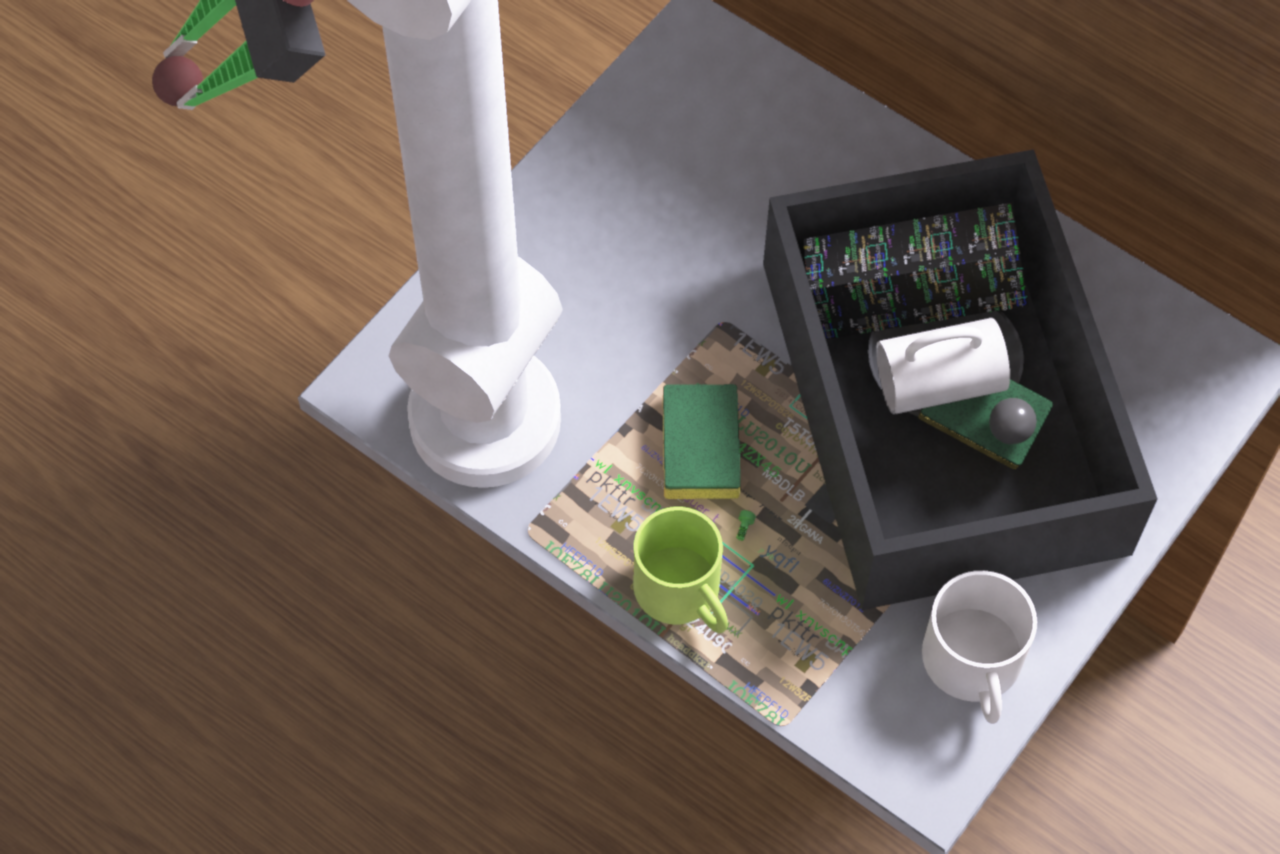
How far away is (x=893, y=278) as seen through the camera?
2.260 metres

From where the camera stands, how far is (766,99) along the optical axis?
2489 millimetres

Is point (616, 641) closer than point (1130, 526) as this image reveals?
No

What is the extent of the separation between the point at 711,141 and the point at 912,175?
0.253m

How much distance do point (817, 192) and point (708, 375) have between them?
0.671ft

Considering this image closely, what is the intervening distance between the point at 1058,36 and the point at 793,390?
0.427 m

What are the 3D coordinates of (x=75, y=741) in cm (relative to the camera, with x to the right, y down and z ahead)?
(-70.8, 39.5, 304.3)

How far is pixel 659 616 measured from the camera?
2.207 meters

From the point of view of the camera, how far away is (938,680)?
85.85 inches

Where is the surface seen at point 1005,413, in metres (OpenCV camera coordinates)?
(0.331, -0.012, 2.199)

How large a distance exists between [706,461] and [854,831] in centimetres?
89.4

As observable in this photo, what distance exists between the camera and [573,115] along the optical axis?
2.478m

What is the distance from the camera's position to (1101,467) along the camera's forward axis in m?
2.250

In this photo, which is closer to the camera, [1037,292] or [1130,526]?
[1130,526]

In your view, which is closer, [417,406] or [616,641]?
[417,406]

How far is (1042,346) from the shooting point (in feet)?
7.710

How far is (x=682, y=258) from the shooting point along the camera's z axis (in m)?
2.400

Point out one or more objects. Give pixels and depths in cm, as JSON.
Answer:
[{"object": "mug", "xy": [679, 568], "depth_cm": 223.6}, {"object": "bolt", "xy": [745, 523], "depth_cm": 225.0}]
